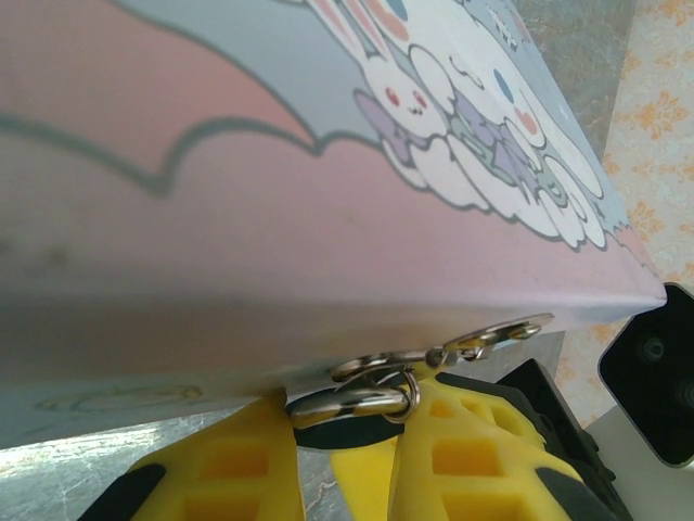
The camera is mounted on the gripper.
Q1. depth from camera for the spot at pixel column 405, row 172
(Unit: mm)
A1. 60 mm.

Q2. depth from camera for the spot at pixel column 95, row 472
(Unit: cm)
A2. 15.5 cm.

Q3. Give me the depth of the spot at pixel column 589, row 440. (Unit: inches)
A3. 6.2 in.

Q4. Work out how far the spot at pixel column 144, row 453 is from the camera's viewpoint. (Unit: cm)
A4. 16.8 cm.

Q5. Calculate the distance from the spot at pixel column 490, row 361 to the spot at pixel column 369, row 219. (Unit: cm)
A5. 36.2 cm.

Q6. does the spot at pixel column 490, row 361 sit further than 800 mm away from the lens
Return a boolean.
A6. False

